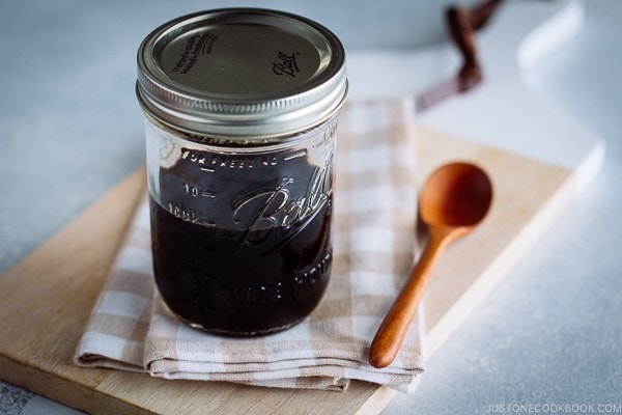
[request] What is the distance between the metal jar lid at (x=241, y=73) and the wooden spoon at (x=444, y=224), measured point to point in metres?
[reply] 0.172
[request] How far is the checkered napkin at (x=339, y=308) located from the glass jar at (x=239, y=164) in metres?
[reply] 0.107
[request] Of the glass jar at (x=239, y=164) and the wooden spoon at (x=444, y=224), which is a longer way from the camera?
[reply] wooden spoon
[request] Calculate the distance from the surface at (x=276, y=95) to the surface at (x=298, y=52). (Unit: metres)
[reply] 0.045
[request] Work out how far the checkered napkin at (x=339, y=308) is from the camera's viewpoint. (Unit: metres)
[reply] 0.626
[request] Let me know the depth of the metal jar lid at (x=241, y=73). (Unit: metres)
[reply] 0.558
